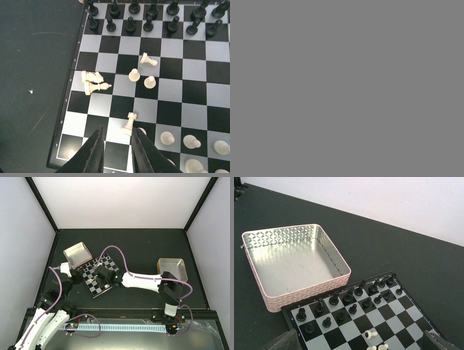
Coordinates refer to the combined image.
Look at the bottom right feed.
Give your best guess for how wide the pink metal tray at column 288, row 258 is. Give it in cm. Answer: It measures about 17.8cm.
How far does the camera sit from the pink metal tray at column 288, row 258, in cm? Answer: Looks like 39.6cm.
